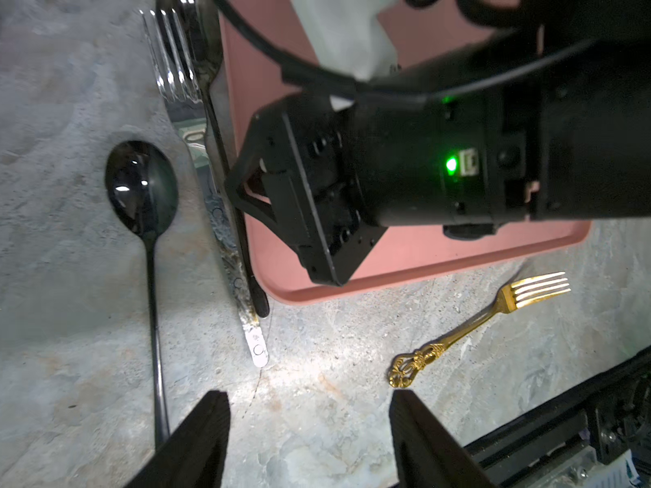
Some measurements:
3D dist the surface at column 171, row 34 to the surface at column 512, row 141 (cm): 21.1
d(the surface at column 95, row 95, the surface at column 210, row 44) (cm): 8.0
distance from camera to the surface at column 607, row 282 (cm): 34.7
